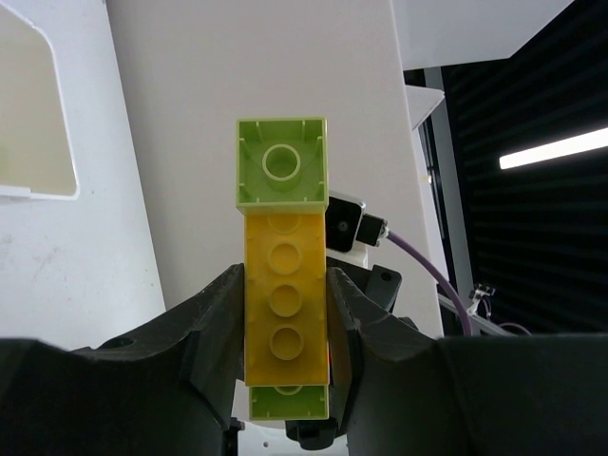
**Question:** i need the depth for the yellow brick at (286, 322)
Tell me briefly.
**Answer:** That's 137 millimetres.

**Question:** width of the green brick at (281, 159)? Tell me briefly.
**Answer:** 31 millimetres wide.

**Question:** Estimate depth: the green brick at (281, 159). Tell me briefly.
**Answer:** The camera is 135 millimetres from the green brick at (281, 159).

